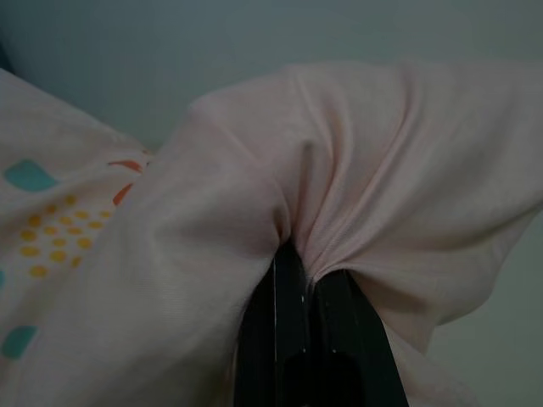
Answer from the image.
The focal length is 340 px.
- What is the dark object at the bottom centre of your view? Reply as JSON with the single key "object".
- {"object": "gripper"}
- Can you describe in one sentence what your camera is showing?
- In dim light, a dark gripper pinches a pale cloth that has teal, yellow and orange patterns on its left part, against a plain grey-green background.
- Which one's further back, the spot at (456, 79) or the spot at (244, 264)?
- The farther one is the spot at (456, 79).
